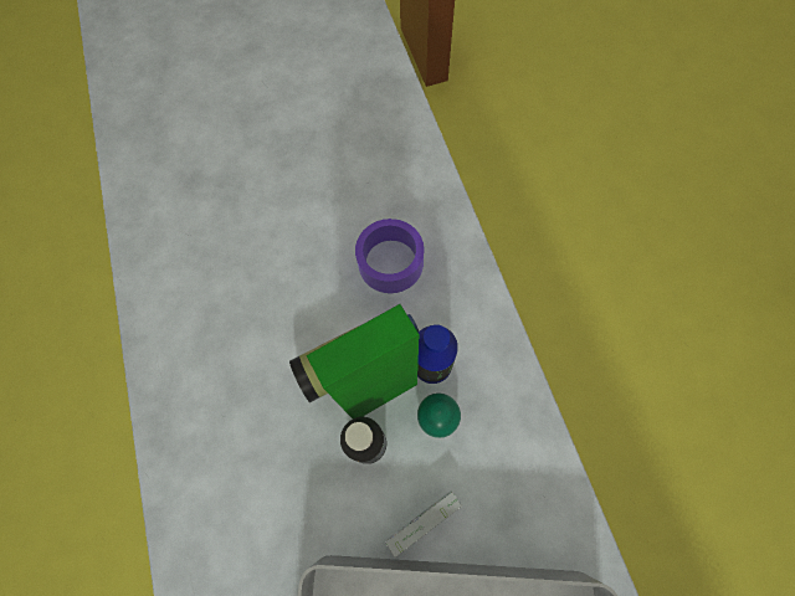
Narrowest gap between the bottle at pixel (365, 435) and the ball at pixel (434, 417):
4.6 centimeters
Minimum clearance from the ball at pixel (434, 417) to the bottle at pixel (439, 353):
1.8 centimeters
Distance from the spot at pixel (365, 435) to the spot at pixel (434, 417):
10.5 centimeters
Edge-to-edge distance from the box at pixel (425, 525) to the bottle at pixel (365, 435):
8.4 centimeters
